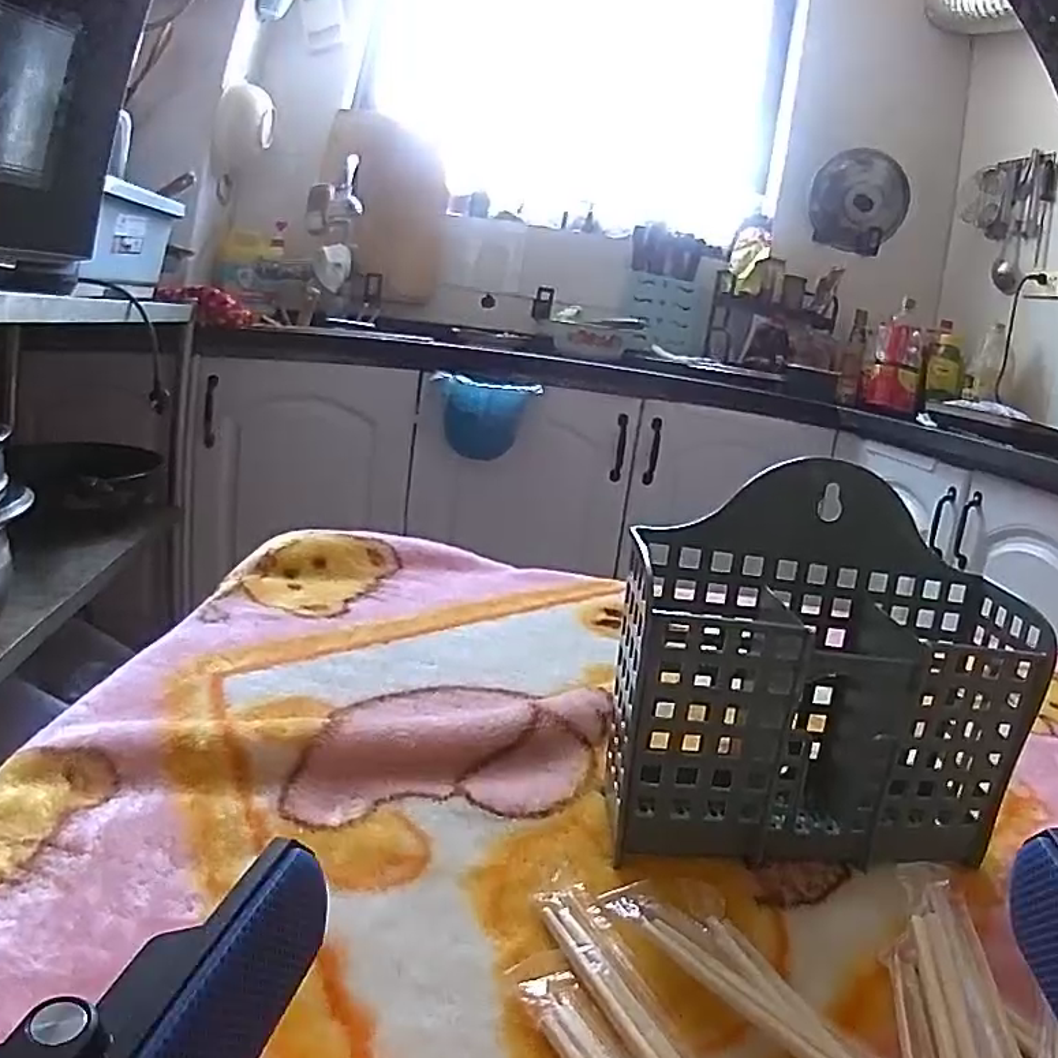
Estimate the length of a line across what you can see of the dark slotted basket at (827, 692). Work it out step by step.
True size ≈ 17.4 cm
Edge pixels: (827, 859), (838, 462)
Size in pixels = √((838 - 827)² + (859 - 462)²) = 397 px
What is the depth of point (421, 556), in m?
0.678
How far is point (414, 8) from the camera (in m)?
1.673
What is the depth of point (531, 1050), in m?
0.224
